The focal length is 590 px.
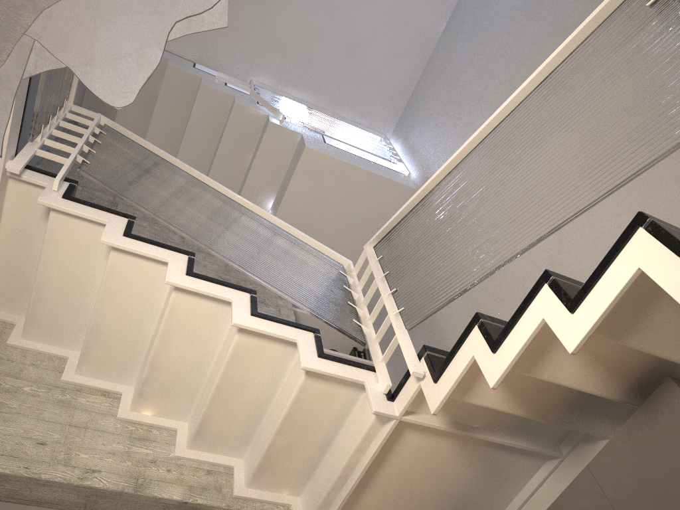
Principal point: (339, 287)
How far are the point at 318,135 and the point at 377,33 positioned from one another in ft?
3.95

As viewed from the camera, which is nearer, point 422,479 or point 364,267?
point 422,479

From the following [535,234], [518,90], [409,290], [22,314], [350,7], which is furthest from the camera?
[350,7]

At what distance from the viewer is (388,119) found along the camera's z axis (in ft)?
19.2

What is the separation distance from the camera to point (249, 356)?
259 centimetres

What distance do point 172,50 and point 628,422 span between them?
481 centimetres

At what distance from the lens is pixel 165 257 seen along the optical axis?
260 cm

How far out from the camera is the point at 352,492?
2.67 meters

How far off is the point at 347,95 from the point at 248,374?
3.80 meters

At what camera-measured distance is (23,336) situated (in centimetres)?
296

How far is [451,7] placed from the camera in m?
5.38

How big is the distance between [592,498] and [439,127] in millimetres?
3560

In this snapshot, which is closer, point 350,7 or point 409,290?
point 409,290

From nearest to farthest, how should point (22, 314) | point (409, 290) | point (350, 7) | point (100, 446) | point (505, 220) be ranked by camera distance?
point (505, 220) < point (409, 290) < point (100, 446) < point (22, 314) < point (350, 7)

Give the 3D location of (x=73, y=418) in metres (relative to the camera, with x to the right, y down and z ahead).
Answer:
(-1.24, 0.61, 2.74)

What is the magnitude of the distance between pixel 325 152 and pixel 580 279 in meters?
2.49

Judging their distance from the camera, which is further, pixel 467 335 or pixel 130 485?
pixel 130 485

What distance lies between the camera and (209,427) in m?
2.79

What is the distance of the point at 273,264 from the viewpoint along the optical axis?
2.87 metres

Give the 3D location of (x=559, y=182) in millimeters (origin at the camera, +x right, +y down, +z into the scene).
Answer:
(662, -315, 1773)

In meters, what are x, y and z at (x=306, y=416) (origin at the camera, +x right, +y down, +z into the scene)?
(-0.15, 0.57, 2.61)

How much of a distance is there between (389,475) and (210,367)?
0.97 meters

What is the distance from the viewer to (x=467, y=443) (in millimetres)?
2607
